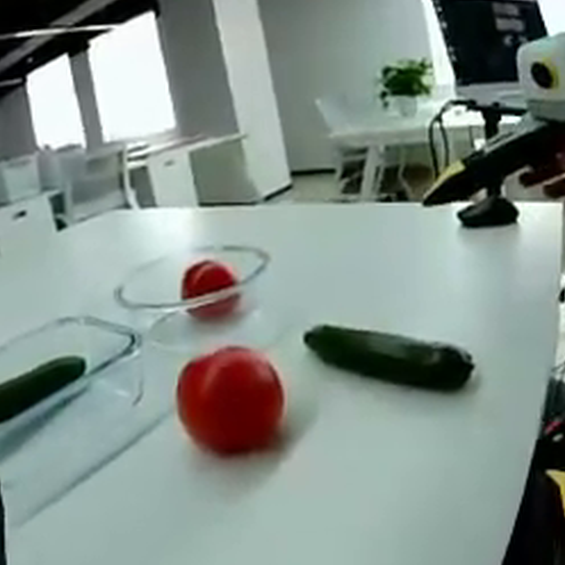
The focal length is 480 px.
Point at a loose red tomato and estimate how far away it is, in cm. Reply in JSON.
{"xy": [231, 402], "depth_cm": 30.2}
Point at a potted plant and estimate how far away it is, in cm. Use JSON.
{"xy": [408, 80], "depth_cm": 268.5}
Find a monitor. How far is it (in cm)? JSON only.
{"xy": [479, 35], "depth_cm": 84.8}
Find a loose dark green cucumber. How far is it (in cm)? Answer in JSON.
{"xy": [388, 354], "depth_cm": 35.9}
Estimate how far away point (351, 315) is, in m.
0.488
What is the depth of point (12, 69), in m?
5.906
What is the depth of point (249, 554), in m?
0.229
